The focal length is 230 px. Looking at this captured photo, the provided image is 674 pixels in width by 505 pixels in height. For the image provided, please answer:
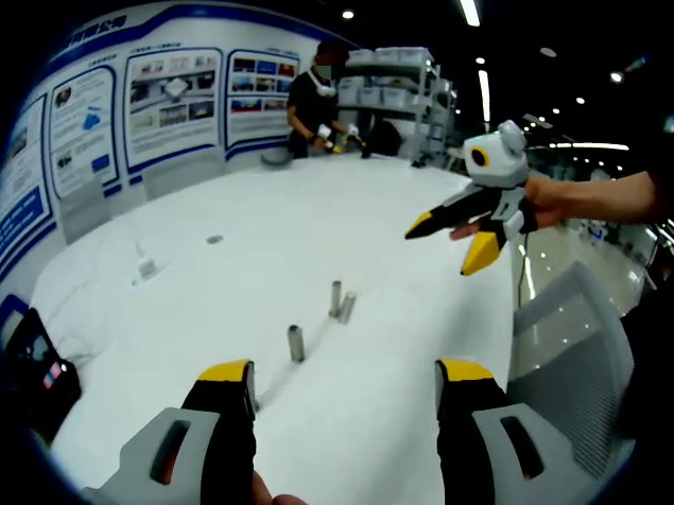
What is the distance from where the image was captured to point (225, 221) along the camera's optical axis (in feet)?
1.737

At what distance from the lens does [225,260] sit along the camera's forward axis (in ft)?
1.286

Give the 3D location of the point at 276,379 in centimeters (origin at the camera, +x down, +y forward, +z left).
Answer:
(14.0, 21.5, 6.8)

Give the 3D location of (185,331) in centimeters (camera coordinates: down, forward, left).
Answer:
(10.8, 24.7, 21.2)

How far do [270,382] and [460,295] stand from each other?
1.071 feet

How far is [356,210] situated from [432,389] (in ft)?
1.653

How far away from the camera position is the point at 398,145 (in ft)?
7.045

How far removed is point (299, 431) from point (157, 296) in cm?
31.5

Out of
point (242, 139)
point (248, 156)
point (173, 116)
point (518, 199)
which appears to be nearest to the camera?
point (518, 199)

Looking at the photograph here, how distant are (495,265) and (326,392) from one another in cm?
45.8

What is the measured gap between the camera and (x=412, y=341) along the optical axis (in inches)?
10.57

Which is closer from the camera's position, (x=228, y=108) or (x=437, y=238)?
(x=437, y=238)

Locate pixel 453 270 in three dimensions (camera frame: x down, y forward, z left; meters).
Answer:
(0.034, 0.410, -0.235)

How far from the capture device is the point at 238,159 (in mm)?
2058

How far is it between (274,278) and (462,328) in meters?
0.308

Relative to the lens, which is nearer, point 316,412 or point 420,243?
point 316,412

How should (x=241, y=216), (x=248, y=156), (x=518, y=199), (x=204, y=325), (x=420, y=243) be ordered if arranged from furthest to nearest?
1. (x=248, y=156)
2. (x=241, y=216)
3. (x=420, y=243)
4. (x=204, y=325)
5. (x=518, y=199)

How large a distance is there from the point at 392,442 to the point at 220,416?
0.626ft

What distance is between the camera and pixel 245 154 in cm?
210.4

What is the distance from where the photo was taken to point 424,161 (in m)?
1.339

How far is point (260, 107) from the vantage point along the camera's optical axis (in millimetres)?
1943

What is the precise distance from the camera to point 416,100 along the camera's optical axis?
82.80 inches

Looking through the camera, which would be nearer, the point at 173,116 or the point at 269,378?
the point at 269,378
